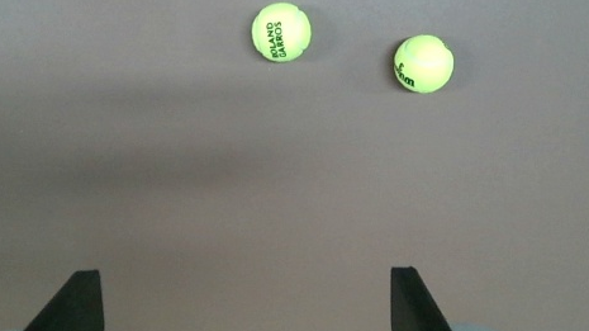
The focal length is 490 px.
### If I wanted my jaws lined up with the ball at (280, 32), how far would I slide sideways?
Right by 16 millimetres.

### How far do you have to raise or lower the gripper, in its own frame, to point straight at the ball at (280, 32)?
Up by 88 millimetres.

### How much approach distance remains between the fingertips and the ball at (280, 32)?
398 millimetres.

